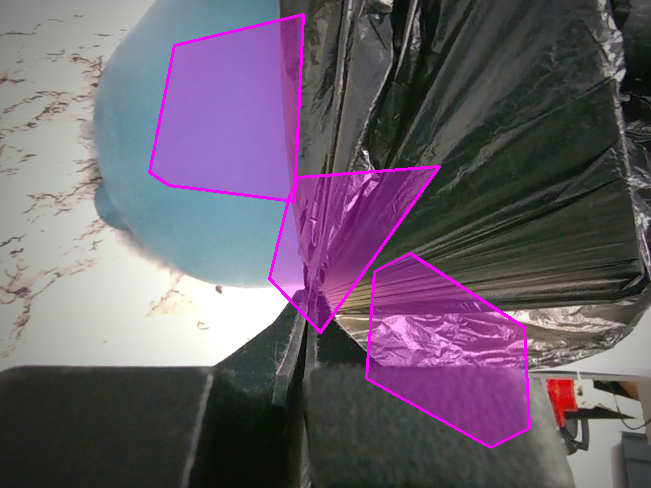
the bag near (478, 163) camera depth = 11.0 cm
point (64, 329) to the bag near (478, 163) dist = 24.6 cm
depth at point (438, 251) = 12.7 cm
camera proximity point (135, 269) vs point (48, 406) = Point (48, 406)
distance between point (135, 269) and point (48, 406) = 27.0 cm
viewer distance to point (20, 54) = 23.8 cm
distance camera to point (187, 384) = 3.2 cm
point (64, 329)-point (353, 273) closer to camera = Point (353, 273)
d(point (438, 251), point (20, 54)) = 27.4 cm
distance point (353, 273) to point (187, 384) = 10.5 cm
